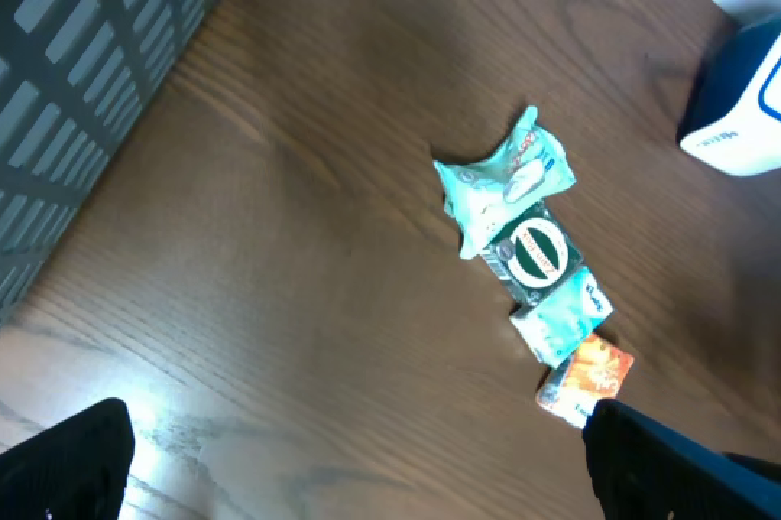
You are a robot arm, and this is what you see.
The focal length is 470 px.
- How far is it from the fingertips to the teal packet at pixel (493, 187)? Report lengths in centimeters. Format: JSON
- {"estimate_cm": 29.0}
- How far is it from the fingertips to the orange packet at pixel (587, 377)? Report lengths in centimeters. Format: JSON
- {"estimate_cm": 34.7}
